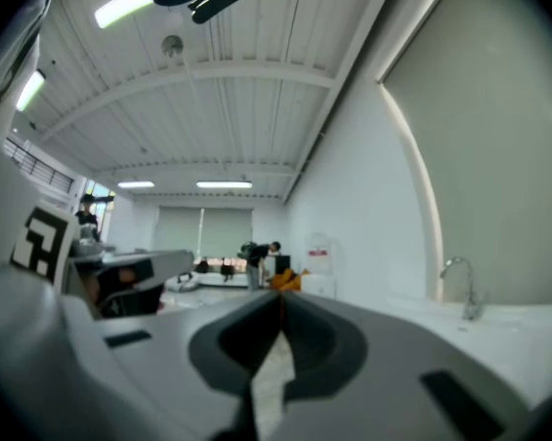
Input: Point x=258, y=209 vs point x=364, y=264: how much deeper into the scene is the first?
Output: roughly 3.44 m
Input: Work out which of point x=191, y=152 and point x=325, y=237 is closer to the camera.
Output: point x=325, y=237
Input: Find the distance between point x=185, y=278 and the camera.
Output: roughly 3.69 m
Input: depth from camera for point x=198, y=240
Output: roughly 4.16 m
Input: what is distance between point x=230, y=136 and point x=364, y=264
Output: roughly 2.43 m
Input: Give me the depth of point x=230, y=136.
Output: roughly 2.06 m
